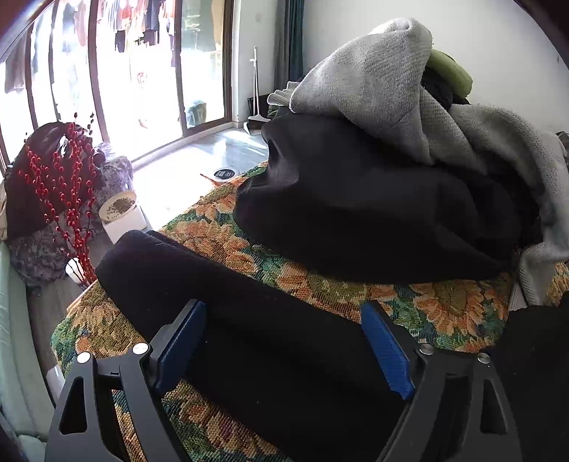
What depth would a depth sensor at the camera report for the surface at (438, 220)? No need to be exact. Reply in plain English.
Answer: It's 117 mm away.
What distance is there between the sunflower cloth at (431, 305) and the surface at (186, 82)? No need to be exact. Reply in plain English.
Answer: Approximately 2426 mm.
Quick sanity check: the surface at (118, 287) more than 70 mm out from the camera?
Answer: Yes.
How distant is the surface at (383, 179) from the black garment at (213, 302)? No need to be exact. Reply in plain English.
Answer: 123 mm or so.
